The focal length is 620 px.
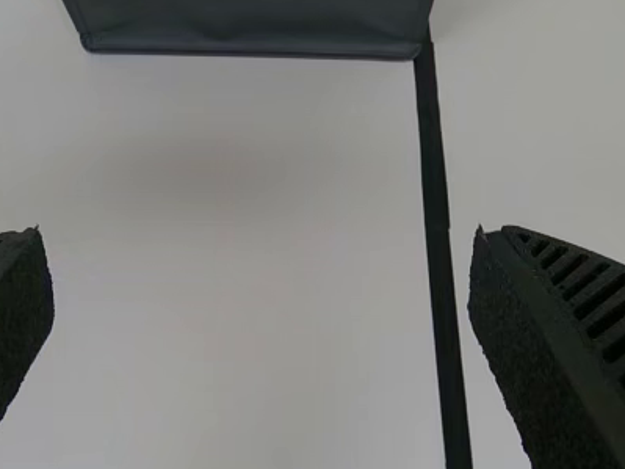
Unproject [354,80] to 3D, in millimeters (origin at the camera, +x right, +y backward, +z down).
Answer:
(36, -524, -132)

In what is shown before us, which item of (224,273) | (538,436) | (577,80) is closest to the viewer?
(538,436)

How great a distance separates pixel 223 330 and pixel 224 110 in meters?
0.184

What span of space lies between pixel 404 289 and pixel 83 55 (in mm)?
336

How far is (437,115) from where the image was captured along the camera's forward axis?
515 millimetres

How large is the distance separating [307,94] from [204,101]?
0.285 ft

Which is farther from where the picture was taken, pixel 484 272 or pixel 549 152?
pixel 549 152

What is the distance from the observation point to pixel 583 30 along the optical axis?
557 millimetres

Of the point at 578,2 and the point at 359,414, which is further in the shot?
the point at 578,2

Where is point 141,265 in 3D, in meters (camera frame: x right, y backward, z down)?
(-0.126, -0.455, 0.023)

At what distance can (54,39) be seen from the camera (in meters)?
0.528

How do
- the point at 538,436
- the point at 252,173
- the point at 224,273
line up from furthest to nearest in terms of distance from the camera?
the point at 252,173
the point at 224,273
the point at 538,436

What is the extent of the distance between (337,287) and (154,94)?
22.4cm

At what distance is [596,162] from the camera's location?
0.504m

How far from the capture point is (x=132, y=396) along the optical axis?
0.420 meters

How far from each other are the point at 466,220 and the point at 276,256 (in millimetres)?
149

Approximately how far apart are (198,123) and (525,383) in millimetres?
444

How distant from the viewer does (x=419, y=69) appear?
532 mm

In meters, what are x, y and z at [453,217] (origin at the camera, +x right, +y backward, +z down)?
(0.109, -0.479, -0.014)

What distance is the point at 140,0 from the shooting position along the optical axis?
474 millimetres

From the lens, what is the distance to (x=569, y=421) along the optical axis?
3.05 inches

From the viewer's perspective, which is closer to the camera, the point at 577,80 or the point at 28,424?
the point at 28,424

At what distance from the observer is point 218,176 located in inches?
19.07
